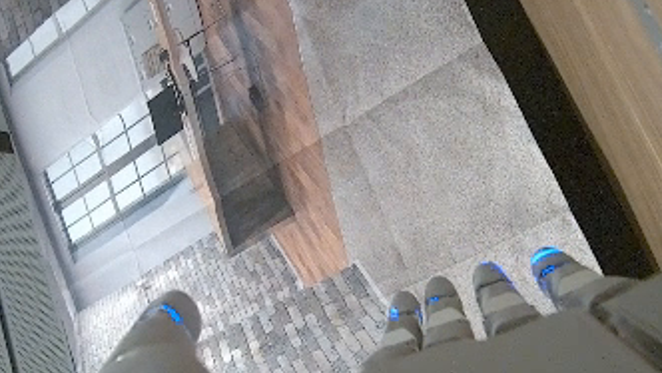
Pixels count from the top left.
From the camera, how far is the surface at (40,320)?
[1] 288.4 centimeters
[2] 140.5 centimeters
[2] 140.5 centimeters
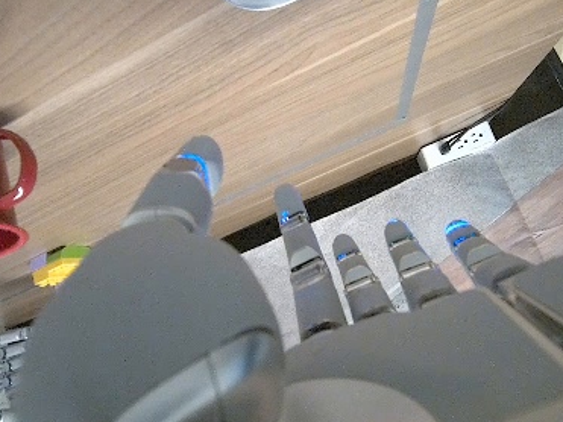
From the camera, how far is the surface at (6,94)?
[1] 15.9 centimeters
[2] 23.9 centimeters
[2] 23.9 centimeters
